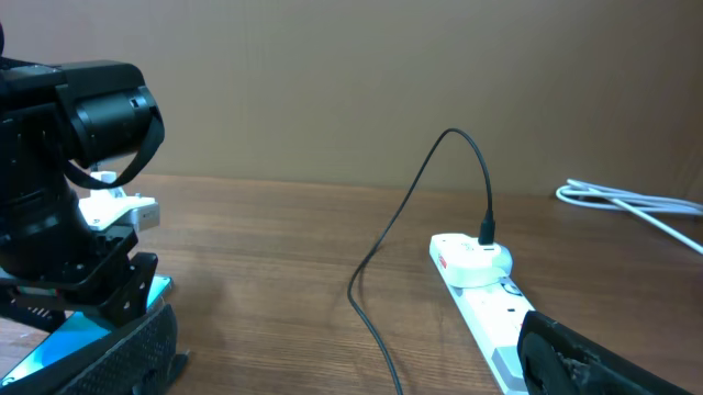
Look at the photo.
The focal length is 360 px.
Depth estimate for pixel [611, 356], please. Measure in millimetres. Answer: The camera is 68 millimetres from pixel [611, 356].
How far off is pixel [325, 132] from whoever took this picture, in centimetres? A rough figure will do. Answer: It's about 61 centimetres away.
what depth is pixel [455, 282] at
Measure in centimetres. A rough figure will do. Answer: Estimated at 35 centimetres.
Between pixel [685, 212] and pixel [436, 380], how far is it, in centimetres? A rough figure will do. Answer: Looks like 57 centimetres.
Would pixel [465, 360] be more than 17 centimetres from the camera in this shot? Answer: Yes
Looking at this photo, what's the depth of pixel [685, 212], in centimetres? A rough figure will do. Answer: 58 centimetres from the camera.
